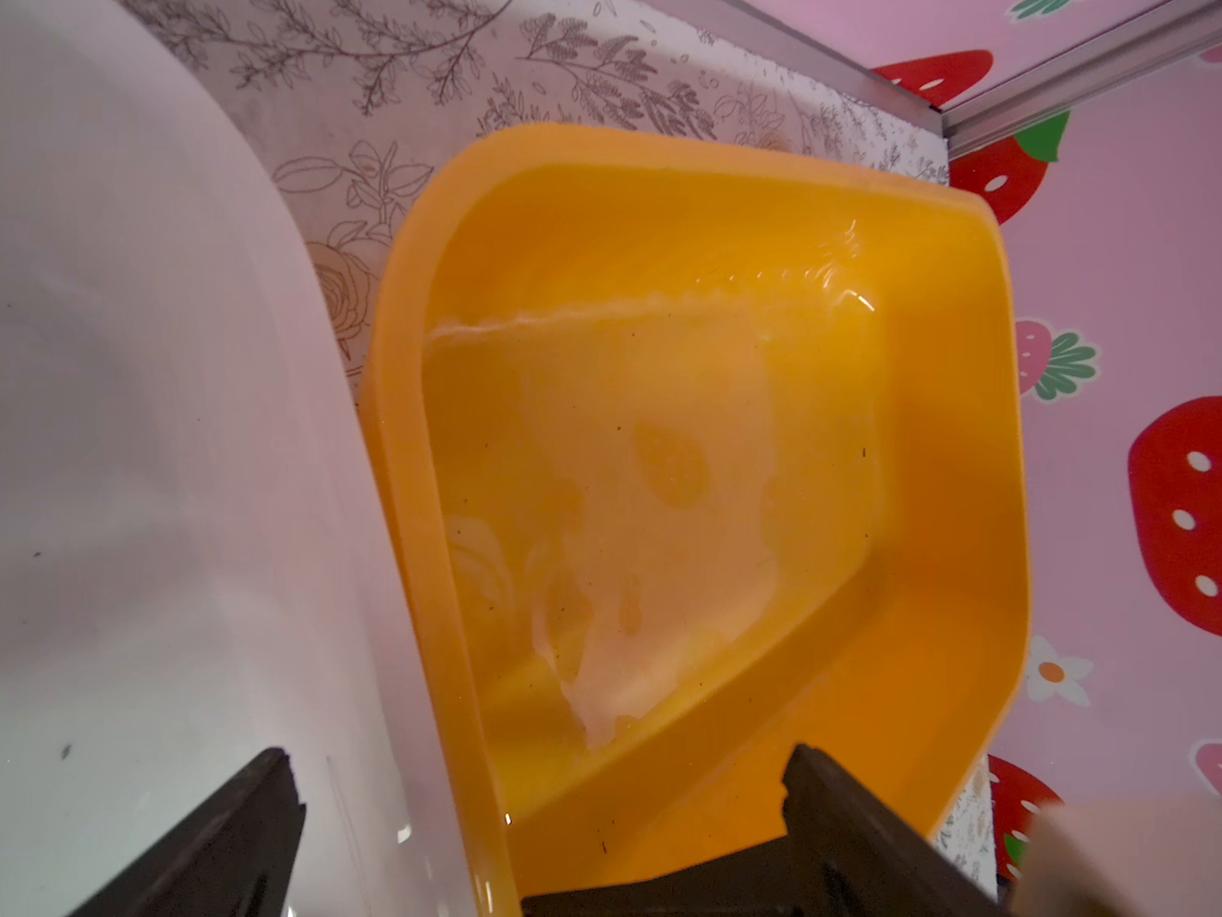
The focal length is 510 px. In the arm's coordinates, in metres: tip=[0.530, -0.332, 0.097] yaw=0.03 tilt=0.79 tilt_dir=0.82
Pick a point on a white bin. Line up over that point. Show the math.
White bin: at (72, 476)
Spot straight below the gripper: (412, 664)
Gap right in the picture ≈ -0.077 m
Gap up in the picture ≈ 0.050 m
Picture right, in the arm's axes = (cos(yaw), sin(yaw)) = (cos(0.03), sin(0.03)) = (1.000, 0.030)
Picture up, in the arm's axes = (-sin(yaw), cos(yaw)) = (-0.030, 1.000)
Move = gap right × picture right + gap up × picture up = -0.077 × (1.000, 0.030) + 0.050 × (-0.030, 1.000) = (-0.079, 0.048) m
Target = tip + move = (0.530, -0.332) + (-0.079, 0.048) = (0.451, -0.284) m
Distance to move = √((-0.079)² + 0.048²) = 0.092 m
Lined up before moving (within 0.02 m)? 0.092 ≥ 0.02, so no
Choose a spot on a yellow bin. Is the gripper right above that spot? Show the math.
Yellow bin: at (706, 476)
Spot straight below the gripper: (412, 664)
Gap right in the picture ≈ 0.131 m
Gap up in the picture ≈ 0.055 m
Picture right, in the arm's axes = (cos(yaw), sin(yaw)) = (cos(0.03), sin(0.03)) = (1.000, 0.030)
Picture up, in the arm's axes = (-sin(yaw), cos(yaw)) = (-0.030, 1.000)
Move = gap right × picture right + gap up × picture up = 0.131 × (1.000, 0.030) + 0.055 × (-0.030, 1.000) = (0.129, 0.059) m
Target = tip + move = (0.530, -0.332) + (0.129, 0.059) = (0.659, -0.273) m
Distance to move = √(0.129² + 0.059²) = 0.142 m
Lined up (within 0.02 m)? 0.142 ≥ 0.02, so no
